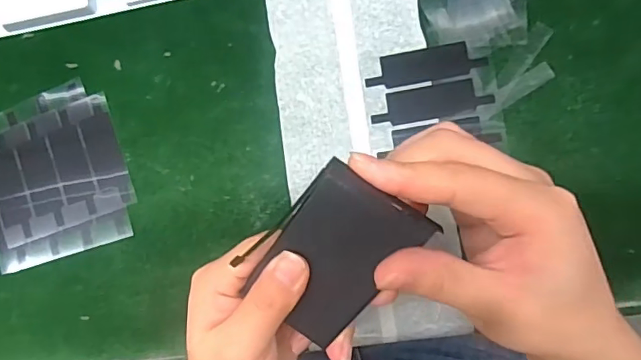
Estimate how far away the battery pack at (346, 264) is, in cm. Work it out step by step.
Opposite edges: (405, 203), (286, 325)
True size: about 7.3 cm
Size in pixels = sqrt((405 - 286)^2 + (325 - 203)^2) = 170 px
Focal length: about 510 px
Depth = focal length * true size / size in pixels = 510 * 7.3 / 170 = 21.9 cm
